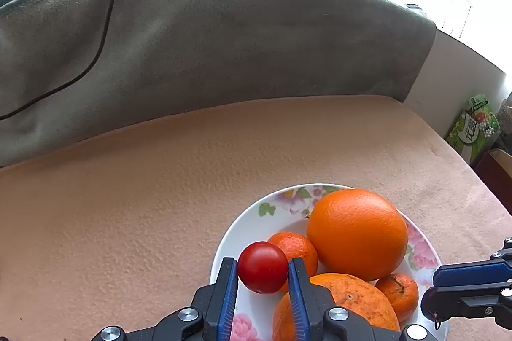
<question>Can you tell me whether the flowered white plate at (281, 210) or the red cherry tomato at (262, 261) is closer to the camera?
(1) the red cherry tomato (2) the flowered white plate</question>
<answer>(1) the red cherry tomato</answer>
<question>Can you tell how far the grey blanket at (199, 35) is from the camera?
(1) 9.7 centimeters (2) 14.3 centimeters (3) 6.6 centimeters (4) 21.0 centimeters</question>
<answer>(4) 21.0 centimeters</answer>
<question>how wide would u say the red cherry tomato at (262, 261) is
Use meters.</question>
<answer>0.023 meters</answer>
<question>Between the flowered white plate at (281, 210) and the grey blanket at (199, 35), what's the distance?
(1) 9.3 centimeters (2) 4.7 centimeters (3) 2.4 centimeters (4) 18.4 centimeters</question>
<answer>(4) 18.4 centimeters</answer>
